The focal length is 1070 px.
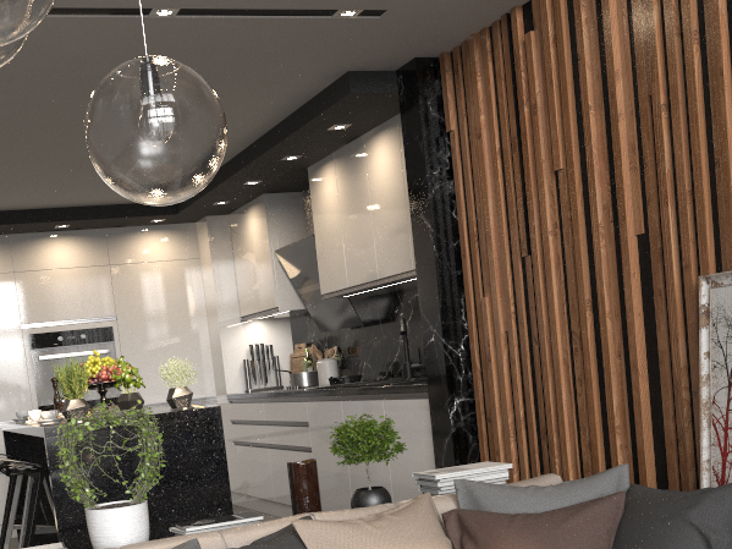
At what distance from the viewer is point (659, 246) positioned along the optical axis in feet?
12.8

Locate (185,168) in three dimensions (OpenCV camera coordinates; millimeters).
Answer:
(-293, -169, 1772)

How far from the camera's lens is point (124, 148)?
5.72ft

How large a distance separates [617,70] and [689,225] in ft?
2.17

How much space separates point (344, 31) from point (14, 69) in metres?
1.36

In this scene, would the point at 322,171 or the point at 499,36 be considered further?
the point at 322,171

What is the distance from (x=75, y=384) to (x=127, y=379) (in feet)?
0.86

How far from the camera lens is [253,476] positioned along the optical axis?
795cm

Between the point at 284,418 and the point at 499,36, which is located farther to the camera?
the point at 284,418

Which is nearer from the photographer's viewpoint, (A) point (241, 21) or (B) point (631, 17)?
(B) point (631, 17)

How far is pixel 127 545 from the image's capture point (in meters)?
3.25

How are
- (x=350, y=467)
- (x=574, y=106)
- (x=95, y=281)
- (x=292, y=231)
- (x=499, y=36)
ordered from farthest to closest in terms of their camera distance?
(x=95, y=281) → (x=292, y=231) → (x=350, y=467) → (x=499, y=36) → (x=574, y=106)

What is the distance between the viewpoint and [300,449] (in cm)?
705

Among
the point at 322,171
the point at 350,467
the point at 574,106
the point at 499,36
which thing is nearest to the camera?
the point at 574,106

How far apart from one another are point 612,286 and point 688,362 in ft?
1.55

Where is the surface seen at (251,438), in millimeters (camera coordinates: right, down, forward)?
(-857, 1215, 7924)

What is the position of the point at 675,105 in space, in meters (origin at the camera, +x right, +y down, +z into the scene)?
(1.02, -0.54, 3.81)

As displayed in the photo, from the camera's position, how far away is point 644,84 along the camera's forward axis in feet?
13.0

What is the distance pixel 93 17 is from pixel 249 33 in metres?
0.69

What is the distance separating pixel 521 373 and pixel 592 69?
1295 millimetres

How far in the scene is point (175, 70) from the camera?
1.78 m

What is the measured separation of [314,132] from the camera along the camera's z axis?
6.02 metres

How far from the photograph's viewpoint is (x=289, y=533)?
3281mm
